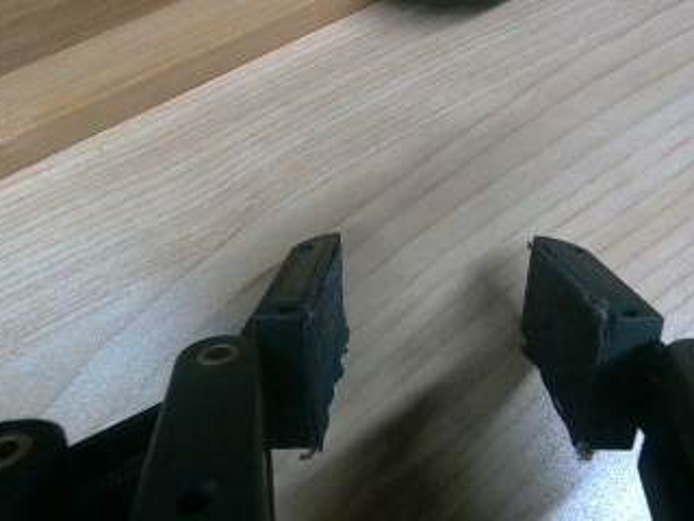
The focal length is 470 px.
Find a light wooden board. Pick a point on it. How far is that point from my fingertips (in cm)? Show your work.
Where the fingertips would meet: pixel (432, 292), depth: about 11.4 cm
Light wooden board: pixel (7, 122), depth: about 11.6 cm
Forward = object depth - fingertip depth = 11.6 - 11.4 = 0.2 cm
Right of the fingertips: about -10.5 cm
Down from the fingertips: about -4.2 cm
Distance = sqrt(forward^2 + right^2 + down^2) = sqrt(0.2^2 + (-10.5)^2 + (-4.2)^2) = 11.3 cm
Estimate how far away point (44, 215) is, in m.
0.119
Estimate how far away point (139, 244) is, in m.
0.116
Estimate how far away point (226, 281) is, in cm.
11.3
